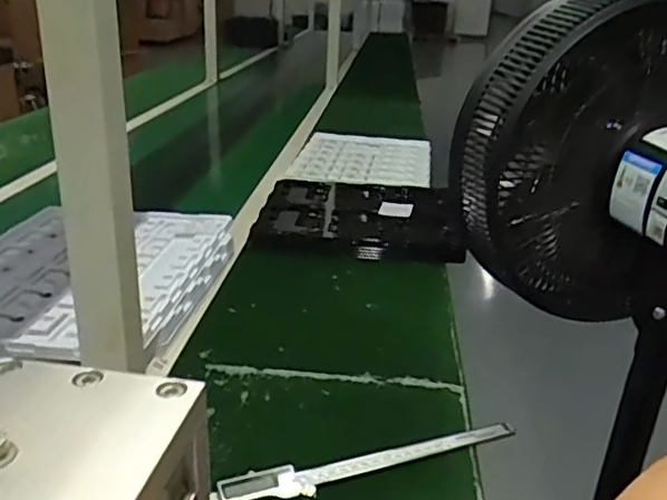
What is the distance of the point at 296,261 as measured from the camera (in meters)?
0.87

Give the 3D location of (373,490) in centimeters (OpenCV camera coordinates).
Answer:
(3.1, 18.9, 51.1)

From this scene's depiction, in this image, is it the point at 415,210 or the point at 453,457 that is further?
the point at 415,210

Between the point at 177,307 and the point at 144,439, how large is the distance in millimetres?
533

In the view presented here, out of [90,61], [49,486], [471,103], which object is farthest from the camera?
[471,103]

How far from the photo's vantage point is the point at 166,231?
89.4 centimetres

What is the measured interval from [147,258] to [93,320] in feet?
0.96

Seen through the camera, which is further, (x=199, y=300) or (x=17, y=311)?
(x=199, y=300)

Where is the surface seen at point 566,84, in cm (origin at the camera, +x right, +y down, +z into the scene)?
(21.2, -15.1, 59.2)

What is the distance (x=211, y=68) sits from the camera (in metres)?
2.65

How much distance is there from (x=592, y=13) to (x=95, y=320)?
0.50 m

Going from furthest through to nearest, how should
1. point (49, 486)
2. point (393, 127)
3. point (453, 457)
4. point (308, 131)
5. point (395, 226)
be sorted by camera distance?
point (393, 127)
point (308, 131)
point (395, 226)
point (453, 457)
point (49, 486)

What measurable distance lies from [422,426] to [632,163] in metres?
0.30

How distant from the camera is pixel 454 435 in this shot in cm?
56.8

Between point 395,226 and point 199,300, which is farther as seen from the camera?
point 395,226

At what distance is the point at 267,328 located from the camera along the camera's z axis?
0.75 metres

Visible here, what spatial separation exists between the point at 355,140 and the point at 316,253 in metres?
0.65

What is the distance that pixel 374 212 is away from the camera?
41.34 inches

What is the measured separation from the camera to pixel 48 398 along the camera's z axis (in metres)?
0.21

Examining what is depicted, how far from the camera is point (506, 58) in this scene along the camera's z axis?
593 mm

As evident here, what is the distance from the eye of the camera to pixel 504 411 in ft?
2.97

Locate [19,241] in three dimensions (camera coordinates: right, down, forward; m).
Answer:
(-0.414, -0.011, 0.858)

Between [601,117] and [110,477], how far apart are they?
1.921 ft
